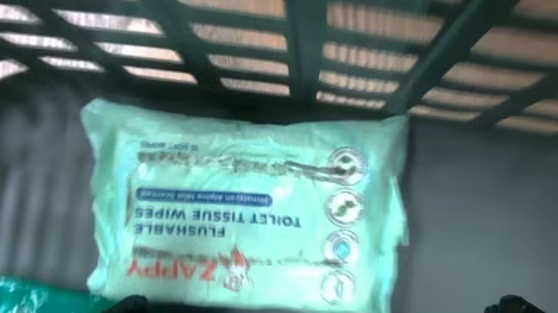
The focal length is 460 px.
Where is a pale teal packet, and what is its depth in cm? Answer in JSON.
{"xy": [249, 210], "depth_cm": 17.1}
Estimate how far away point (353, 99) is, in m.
0.171
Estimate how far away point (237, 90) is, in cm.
17.6
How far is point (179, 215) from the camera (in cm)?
17.1
